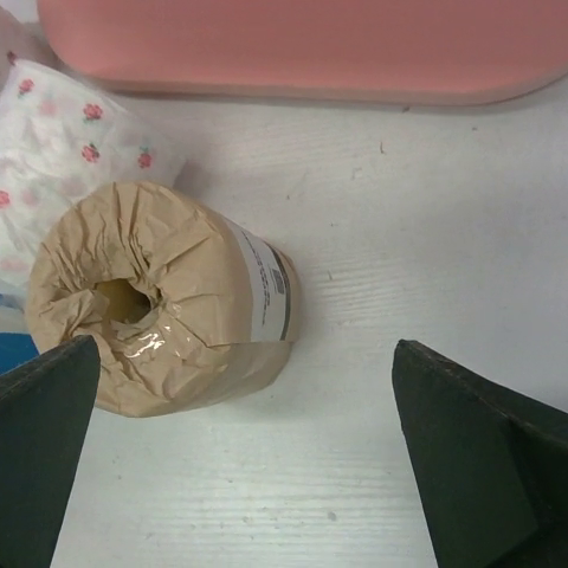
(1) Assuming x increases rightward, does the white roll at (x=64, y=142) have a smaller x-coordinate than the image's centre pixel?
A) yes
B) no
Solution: A
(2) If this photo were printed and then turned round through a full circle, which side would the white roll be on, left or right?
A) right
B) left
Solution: B
